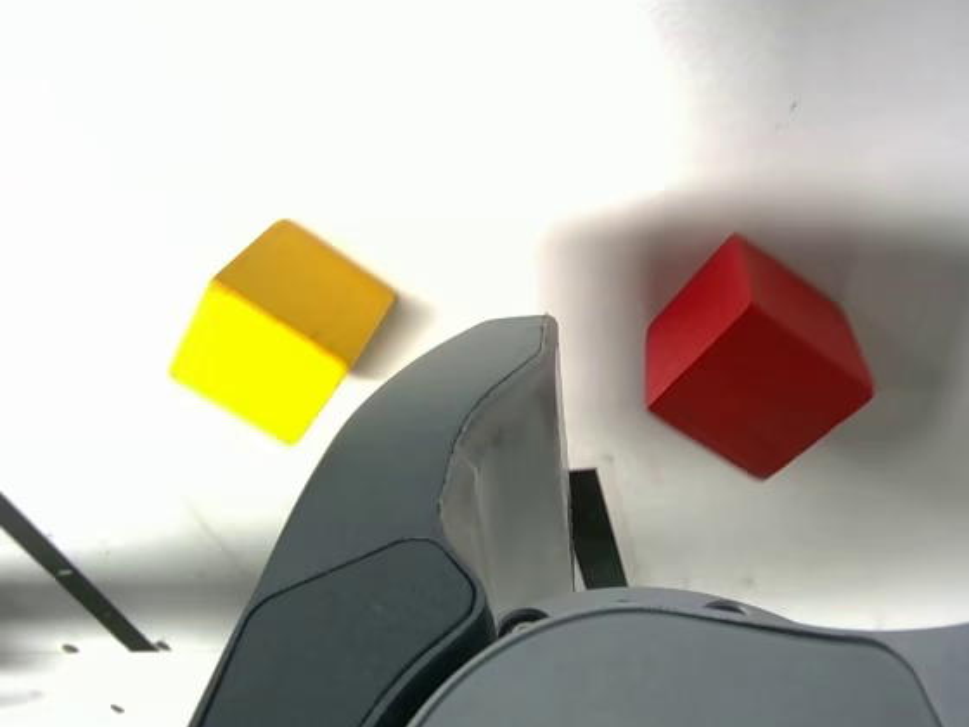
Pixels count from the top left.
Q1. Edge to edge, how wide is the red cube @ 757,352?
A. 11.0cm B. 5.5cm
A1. B

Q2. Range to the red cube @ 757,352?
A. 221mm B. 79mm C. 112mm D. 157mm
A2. D

